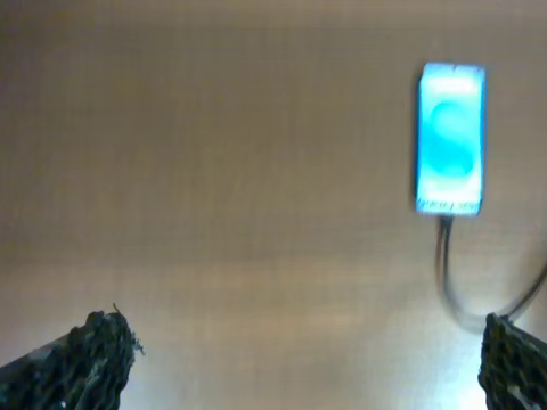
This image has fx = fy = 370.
The forward offset of the phone seen at 451,117 from the gripper's fingertips along the approach axis is 347mm.
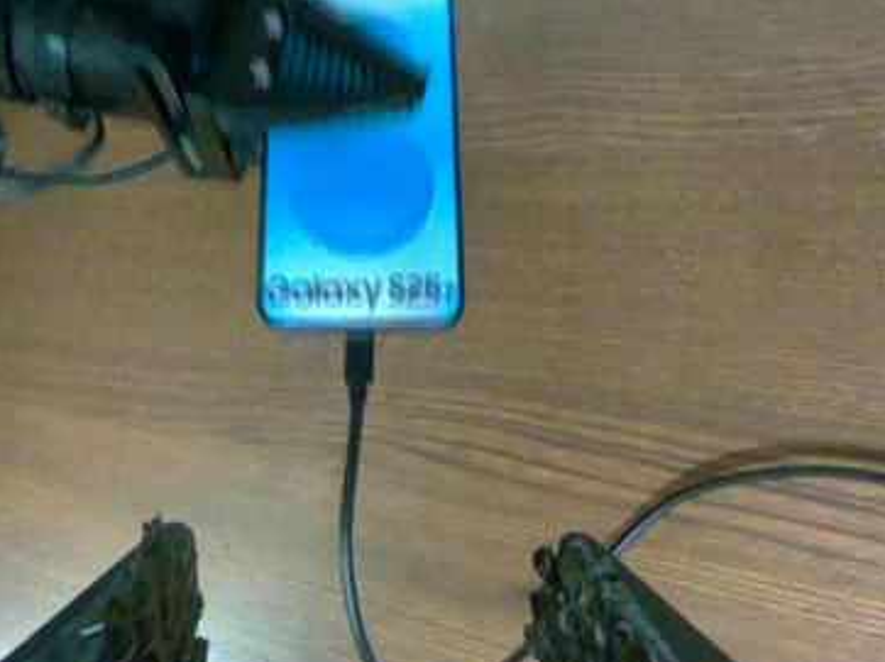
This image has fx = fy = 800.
The forward offset of the phone seen at 363,172 from the gripper's fingertips along the approach axis is 229mm.
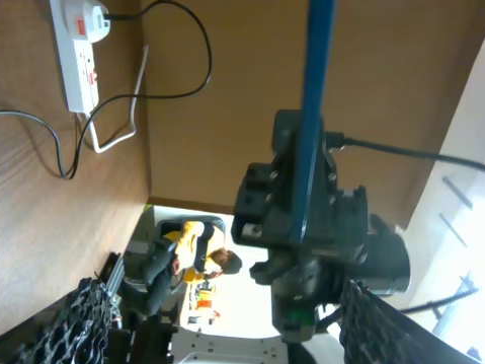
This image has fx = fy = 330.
The forward offset of the white adapter seen at 81,24 from the gripper's fingertips along the approach axis is 381mm.
